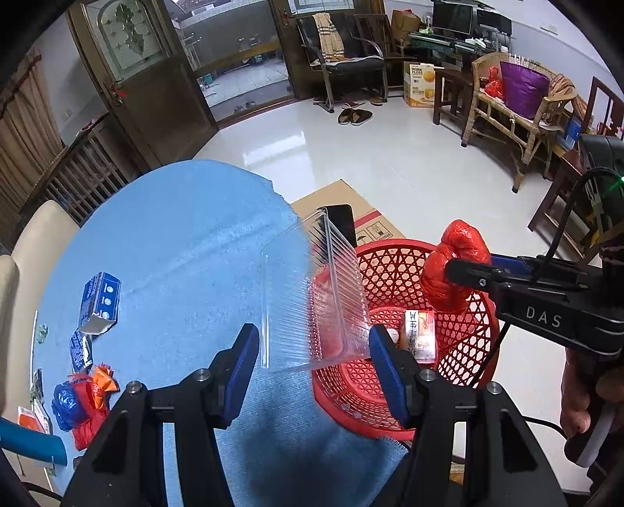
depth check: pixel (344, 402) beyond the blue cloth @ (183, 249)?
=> No.
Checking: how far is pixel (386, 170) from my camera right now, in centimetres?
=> Pixel (386, 170) sits about 121.0 centimetres away.
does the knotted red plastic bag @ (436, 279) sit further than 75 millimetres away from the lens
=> Yes.
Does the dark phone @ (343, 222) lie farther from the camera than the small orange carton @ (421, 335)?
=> Yes.
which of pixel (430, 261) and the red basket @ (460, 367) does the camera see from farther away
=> The red basket @ (460, 367).
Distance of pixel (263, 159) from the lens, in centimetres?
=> I'd say 151.6 centimetres.
